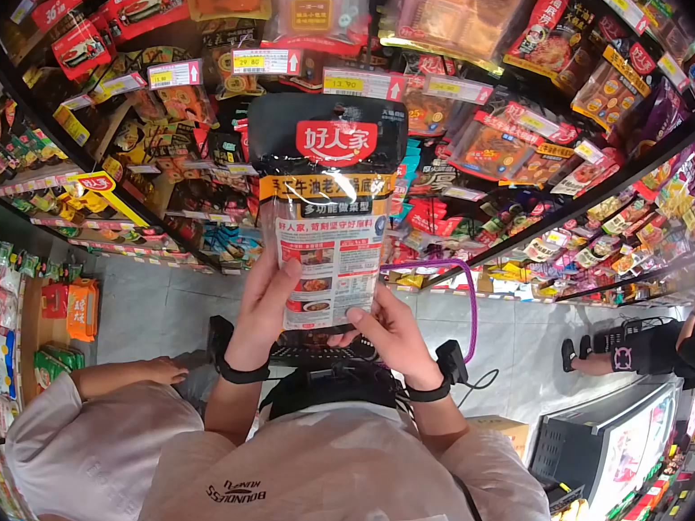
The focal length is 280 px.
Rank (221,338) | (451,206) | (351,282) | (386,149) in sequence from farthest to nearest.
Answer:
(451,206) → (221,338) → (351,282) → (386,149)

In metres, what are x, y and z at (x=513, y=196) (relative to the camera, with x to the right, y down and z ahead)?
(0.527, -0.204, 0.747)

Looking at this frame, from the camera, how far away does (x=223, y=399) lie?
1.035ft

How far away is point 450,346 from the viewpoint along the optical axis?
0.360m

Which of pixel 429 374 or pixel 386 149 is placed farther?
pixel 429 374

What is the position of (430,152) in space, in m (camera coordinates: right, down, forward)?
(0.230, -0.299, 0.700)

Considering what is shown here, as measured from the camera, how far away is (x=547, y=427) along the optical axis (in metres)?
1.297

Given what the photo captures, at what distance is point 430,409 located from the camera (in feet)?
1.164

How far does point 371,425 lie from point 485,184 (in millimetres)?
908

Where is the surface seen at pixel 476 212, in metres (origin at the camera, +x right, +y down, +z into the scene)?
(0.483, -0.180, 0.942)

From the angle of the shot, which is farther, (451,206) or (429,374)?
(451,206)

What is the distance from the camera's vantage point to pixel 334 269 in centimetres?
26.2

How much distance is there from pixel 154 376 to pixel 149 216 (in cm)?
52.1

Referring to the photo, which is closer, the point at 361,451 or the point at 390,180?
the point at 390,180

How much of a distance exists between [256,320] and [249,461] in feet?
0.592

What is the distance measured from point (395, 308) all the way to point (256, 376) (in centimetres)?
19.3

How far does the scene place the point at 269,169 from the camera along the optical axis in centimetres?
20.4

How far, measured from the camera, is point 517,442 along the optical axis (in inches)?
43.40

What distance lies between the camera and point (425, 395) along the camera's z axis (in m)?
0.325

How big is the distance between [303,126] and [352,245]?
0.375 ft

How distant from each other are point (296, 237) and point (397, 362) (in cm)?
18.1

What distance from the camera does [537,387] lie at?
1.494 meters

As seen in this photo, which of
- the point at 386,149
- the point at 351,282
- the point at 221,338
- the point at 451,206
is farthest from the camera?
the point at 451,206
